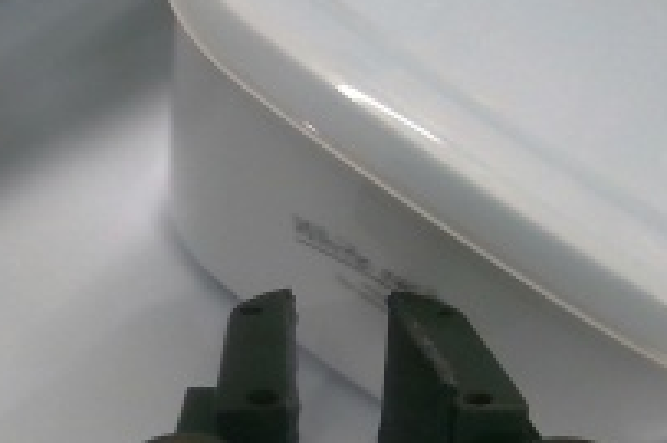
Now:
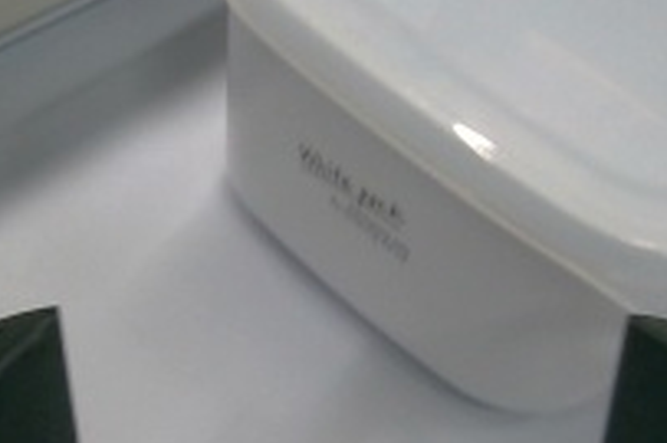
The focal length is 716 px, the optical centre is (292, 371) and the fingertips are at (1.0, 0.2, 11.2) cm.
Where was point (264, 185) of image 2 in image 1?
[227, 243]
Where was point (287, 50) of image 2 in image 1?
[258, 97]
